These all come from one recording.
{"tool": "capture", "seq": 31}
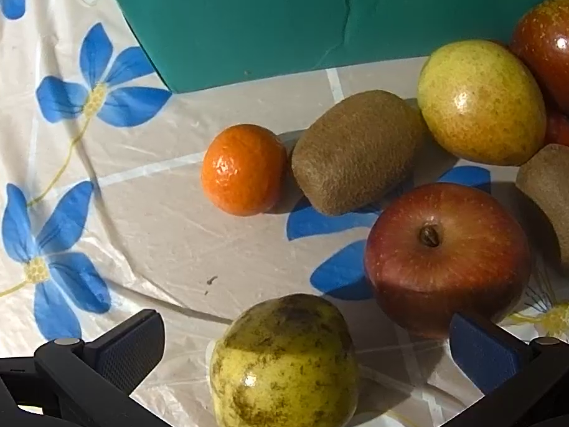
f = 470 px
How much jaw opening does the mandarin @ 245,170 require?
37 mm
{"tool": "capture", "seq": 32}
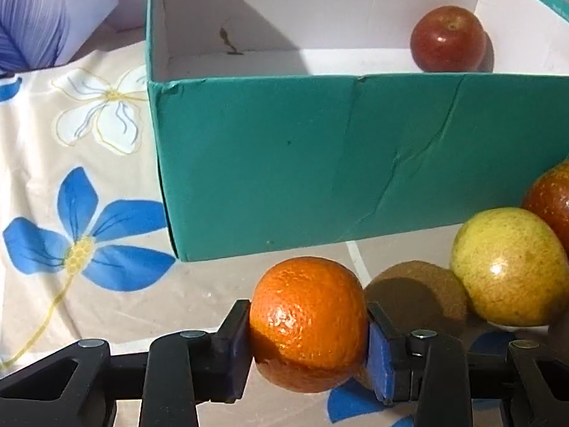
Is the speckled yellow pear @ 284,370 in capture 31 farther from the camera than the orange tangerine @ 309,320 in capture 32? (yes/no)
Yes
